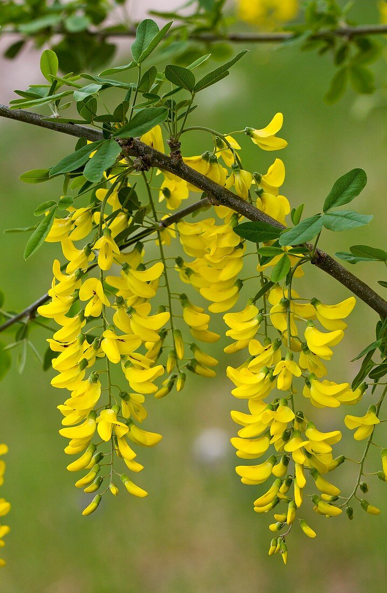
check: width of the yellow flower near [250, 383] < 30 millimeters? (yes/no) Yes
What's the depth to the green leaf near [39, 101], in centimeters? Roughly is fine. 41 centimeters
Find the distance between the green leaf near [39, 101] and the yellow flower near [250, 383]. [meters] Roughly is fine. 0.16 meters
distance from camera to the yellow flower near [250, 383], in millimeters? 440 millimeters
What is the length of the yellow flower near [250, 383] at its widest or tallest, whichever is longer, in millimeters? 22 millimeters
